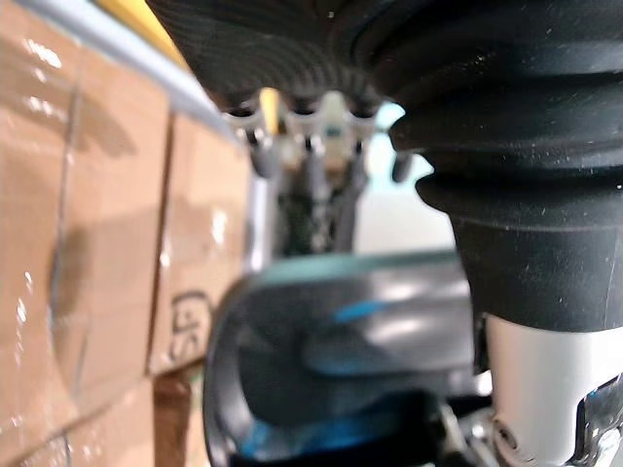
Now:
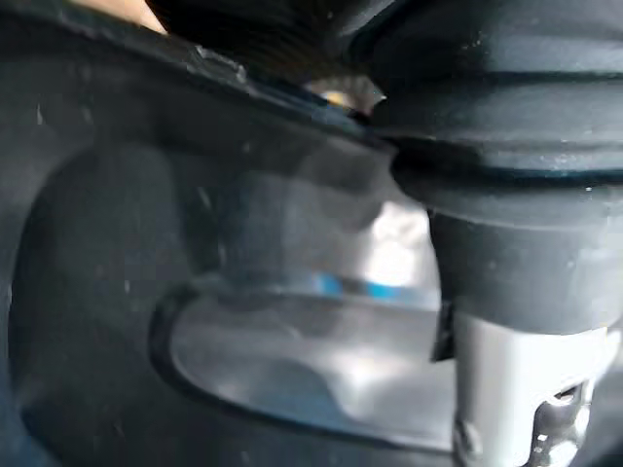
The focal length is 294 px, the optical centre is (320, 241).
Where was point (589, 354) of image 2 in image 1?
on the gripper
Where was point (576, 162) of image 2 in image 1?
on the gripper
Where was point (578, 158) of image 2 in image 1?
on the gripper
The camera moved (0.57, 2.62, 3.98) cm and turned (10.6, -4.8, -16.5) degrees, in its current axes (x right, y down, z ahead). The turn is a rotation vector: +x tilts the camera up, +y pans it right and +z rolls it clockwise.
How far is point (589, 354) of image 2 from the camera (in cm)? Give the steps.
Same point in image 1: it moves with the camera, so can't triangulate
Depth ≈ 6.2 cm
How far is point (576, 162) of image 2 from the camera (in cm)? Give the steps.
Same point in image 1: it moves with the camera, so can't triangulate
Depth ≈ 5.2 cm
